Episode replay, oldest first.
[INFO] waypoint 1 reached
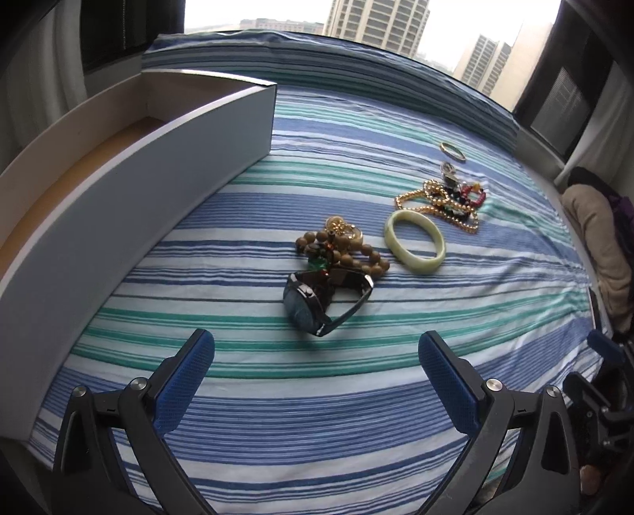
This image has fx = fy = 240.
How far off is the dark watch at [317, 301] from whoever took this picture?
16.2 cm
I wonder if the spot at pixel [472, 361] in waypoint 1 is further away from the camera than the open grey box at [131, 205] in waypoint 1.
yes
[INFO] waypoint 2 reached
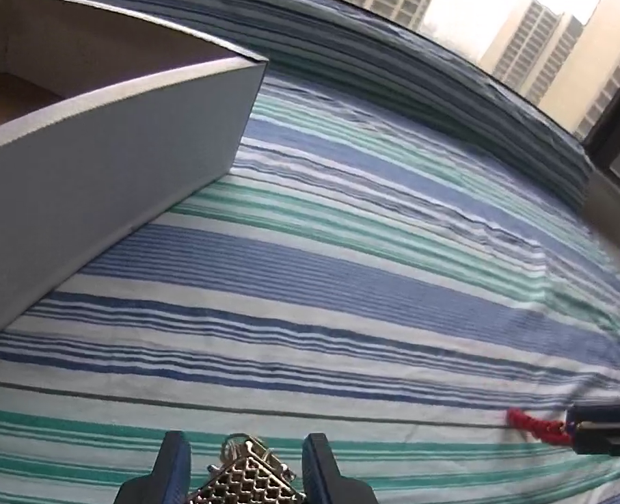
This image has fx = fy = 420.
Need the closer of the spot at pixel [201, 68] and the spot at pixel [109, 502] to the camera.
the spot at pixel [109, 502]
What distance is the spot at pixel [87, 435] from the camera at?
14.4 cm
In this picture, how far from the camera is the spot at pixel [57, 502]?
11.8 cm
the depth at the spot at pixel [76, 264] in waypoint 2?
19.8 cm
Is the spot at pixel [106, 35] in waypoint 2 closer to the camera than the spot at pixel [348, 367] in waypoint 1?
no
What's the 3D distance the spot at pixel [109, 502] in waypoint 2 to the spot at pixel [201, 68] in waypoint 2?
22.0 cm
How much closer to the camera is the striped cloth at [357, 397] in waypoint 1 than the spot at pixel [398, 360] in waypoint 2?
9.2 cm
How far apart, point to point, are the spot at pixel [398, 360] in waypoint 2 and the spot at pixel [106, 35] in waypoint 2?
32.9 cm
